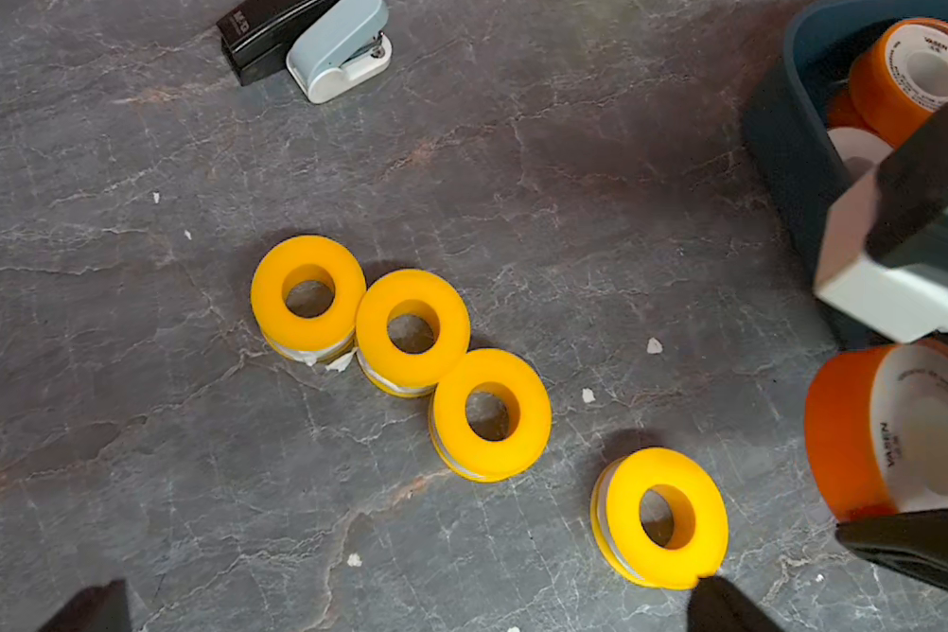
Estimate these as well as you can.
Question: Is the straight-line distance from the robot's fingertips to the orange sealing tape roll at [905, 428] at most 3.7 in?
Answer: no

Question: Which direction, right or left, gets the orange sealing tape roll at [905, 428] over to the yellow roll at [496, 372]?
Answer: left

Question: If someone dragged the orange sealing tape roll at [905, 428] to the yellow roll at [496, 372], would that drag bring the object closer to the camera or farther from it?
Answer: farther

